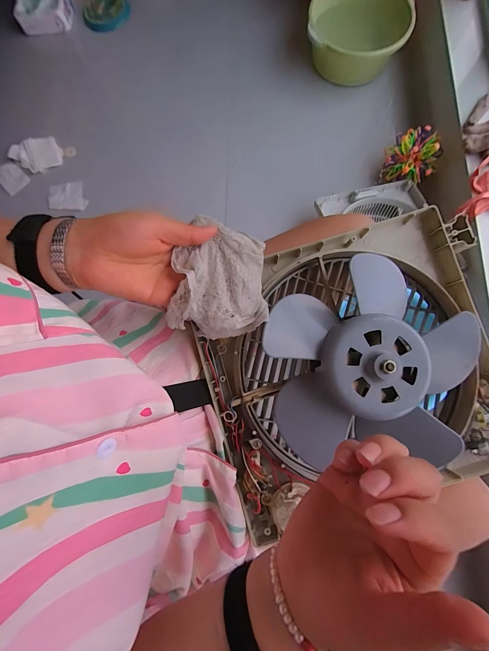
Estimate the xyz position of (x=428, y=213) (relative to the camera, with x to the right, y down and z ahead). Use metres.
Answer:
(0.238, -0.145, 0.373)

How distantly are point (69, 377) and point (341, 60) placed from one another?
1342 millimetres

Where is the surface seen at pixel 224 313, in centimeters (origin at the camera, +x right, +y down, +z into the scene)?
(-2.0, -1.2, 28.5)

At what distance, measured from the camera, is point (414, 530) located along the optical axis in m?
0.133

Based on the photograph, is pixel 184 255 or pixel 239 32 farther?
pixel 239 32

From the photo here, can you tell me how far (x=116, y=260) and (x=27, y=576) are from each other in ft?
0.718

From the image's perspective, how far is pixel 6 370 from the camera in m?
0.195

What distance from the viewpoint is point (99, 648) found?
18.1 centimetres

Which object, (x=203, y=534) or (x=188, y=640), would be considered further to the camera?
(x=203, y=534)

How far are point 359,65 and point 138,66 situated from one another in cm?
95.2

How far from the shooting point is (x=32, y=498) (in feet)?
0.575

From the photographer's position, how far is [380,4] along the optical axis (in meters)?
1.006

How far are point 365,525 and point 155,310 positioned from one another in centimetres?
31.6

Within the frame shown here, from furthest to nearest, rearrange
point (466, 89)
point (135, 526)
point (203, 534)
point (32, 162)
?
1. point (32, 162)
2. point (466, 89)
3. point (203, 534)
4. point (135, 526)

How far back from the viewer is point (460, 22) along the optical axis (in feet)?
3.354

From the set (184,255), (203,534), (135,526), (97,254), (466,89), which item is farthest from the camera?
(466,89)

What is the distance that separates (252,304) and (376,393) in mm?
152

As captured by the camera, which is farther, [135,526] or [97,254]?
[97,254]

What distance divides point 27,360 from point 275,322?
21.5 cm

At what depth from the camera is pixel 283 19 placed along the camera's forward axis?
1207 millimetres

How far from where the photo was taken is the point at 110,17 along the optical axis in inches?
46.19

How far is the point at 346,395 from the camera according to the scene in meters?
0.283

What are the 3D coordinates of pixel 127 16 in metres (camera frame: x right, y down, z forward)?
(-0.482, -1.270, 1.180)
